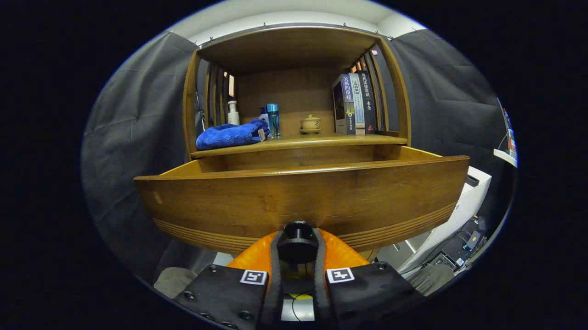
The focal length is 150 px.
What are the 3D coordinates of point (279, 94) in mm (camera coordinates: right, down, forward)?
(-85, -408, 605)

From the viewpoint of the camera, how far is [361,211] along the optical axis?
14.7cm

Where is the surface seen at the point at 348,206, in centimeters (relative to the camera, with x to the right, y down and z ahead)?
(5.3, 4.2, 14.5)

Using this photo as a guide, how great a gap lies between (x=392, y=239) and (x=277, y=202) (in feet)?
0.558

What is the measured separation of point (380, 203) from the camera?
14.4 cm

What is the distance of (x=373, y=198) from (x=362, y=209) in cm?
1.8

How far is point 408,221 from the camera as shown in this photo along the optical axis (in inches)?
6.02

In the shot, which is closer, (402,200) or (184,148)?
(402,200)

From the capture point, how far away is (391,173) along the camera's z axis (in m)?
0.131

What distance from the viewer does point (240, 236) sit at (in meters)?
0.163

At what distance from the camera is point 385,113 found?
382mm

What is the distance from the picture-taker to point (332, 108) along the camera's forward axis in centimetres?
62.1

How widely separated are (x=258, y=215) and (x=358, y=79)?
546mm

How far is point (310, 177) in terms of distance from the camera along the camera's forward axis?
5.33 inches

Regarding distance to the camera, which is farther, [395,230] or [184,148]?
[184,148]

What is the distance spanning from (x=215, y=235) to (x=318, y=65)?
795mm

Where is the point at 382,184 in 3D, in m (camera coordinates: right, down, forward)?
(0.087, 0.016, 0.136)

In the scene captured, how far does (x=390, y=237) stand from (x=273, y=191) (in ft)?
0.563

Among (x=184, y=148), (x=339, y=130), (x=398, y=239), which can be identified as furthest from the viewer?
(x=184, y=148)

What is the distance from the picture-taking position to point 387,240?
15.8cm

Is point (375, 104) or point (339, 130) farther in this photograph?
point (339, 130)

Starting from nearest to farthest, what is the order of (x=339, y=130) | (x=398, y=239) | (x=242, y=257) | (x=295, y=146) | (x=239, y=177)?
(x=242, y=257) < (x=239, y=177) < (x=398, y=239) < (x=295, y=146) < (x=339, y=130)

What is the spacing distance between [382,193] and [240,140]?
315 mm
